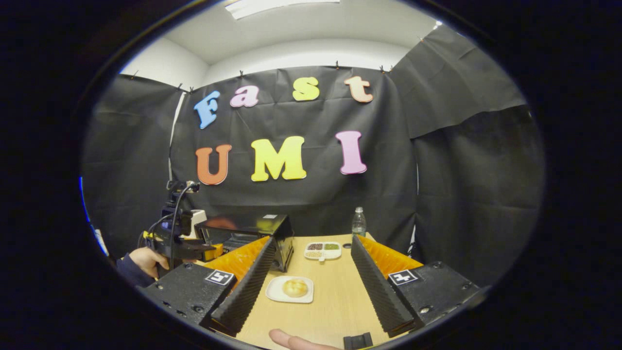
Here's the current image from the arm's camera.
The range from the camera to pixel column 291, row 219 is 0.91m.
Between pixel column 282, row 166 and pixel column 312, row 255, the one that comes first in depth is pixel column 312, row 255.
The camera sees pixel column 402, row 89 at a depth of 0.83m.
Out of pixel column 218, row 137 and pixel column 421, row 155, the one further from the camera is pixel column 218, row 137.
